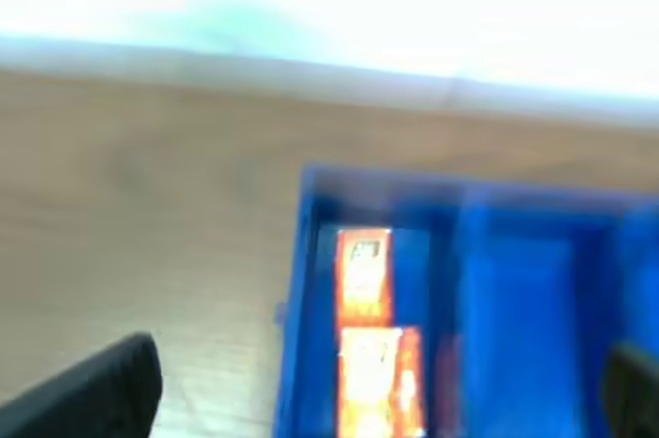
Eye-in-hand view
- sideways move to the orange packets located at (362, 276) (cm; count left as positive): 1.7
